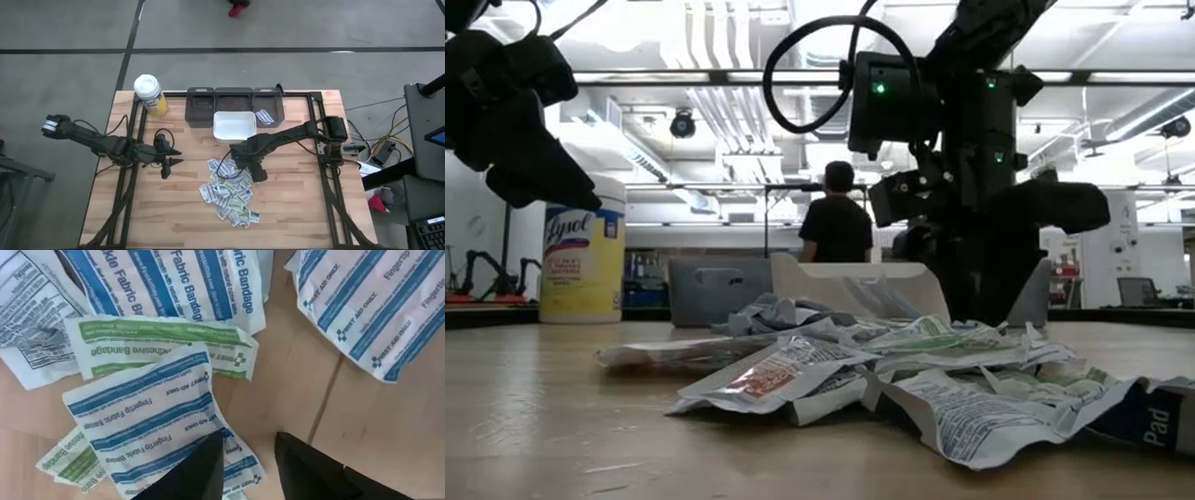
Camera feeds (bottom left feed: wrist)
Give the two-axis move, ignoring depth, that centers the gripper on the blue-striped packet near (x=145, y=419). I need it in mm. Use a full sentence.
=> Aiming the tool tip at the blue-striped packet near (x=145, y=419) without moving forward requires 39 mm left and 17 mm up.
